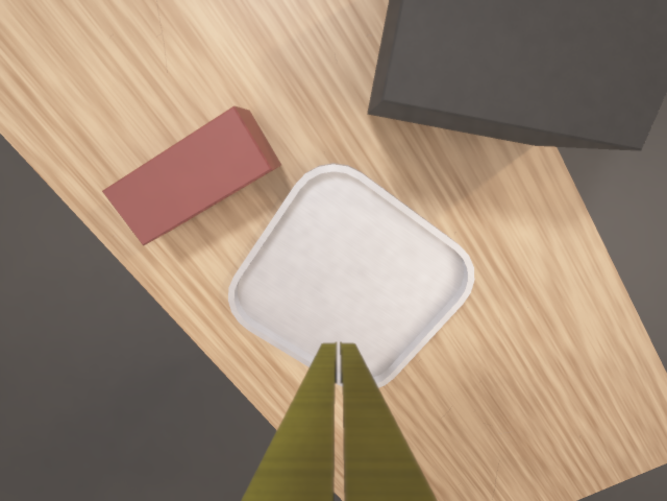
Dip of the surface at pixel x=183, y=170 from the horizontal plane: 0 deg
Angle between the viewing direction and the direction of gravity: 18 deg
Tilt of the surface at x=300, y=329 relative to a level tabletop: 0 deg
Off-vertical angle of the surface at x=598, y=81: 90 deg
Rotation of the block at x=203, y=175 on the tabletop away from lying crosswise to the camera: 29 deg
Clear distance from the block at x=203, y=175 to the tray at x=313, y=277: 1.5 cm
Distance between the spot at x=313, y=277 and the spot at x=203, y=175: 10.0 cm
